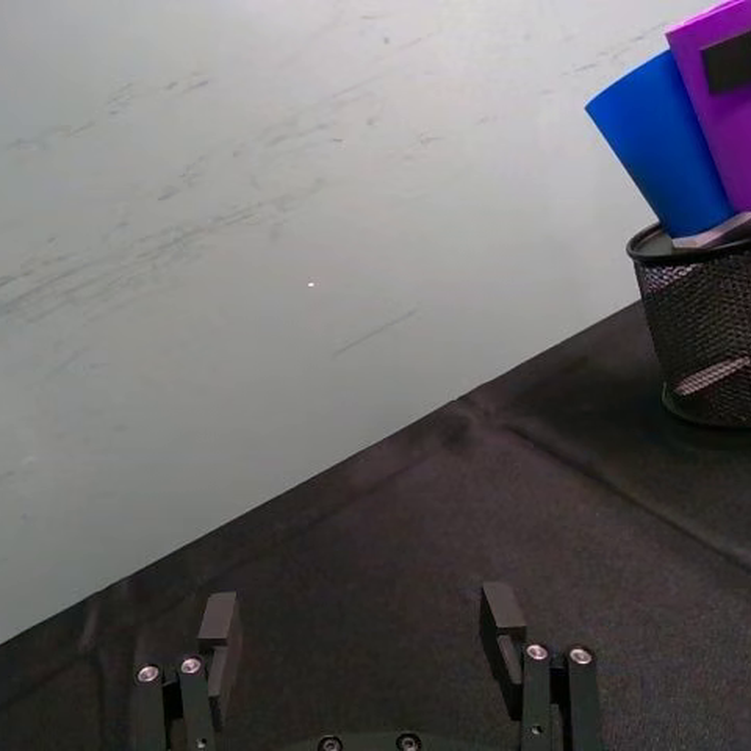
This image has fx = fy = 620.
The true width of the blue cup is 0.04 m.
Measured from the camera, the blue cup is 0.27 m away.
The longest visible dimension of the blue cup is 0.08 m.
